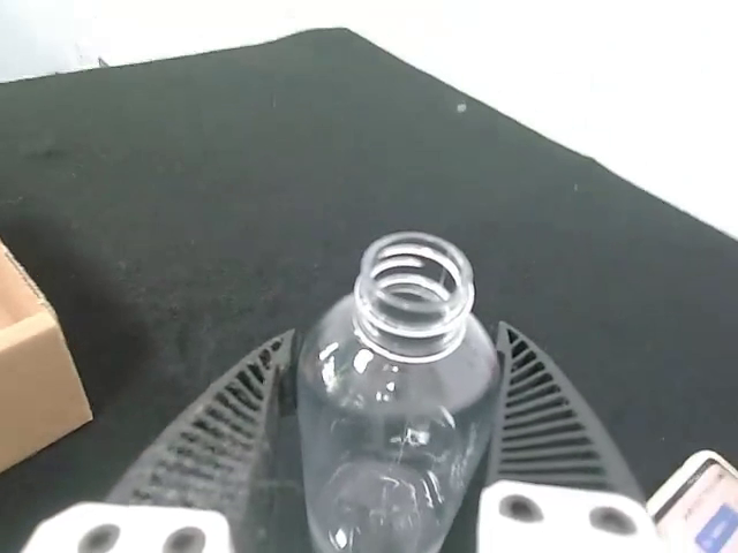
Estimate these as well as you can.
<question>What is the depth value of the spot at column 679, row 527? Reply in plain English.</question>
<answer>Around 0.192m.</answer>
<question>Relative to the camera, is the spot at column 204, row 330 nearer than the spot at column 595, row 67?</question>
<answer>yes</answer>
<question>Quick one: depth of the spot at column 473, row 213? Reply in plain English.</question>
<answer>Estimated at 0.329m.</answer>
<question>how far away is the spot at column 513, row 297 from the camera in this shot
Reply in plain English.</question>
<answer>I'd estimate 0.278m.</answer>
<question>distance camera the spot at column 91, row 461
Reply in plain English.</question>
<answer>Somewhere near 0.186m.</answer>
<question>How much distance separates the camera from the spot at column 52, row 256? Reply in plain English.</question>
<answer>Somewhere near 0.254m.</answer>
